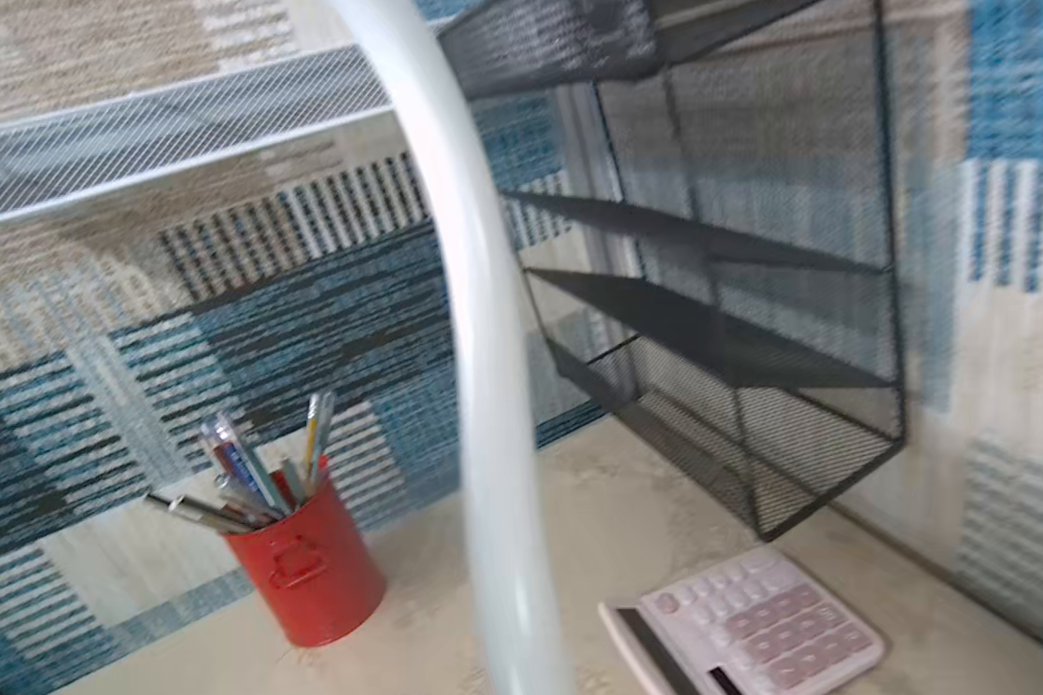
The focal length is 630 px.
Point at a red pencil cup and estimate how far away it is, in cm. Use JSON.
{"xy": [309, 562], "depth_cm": 50.1}
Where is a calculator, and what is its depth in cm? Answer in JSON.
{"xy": [745, 641], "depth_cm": 40.0}
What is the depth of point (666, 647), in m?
0.397
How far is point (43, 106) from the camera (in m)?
0.495
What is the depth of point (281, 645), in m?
0.546
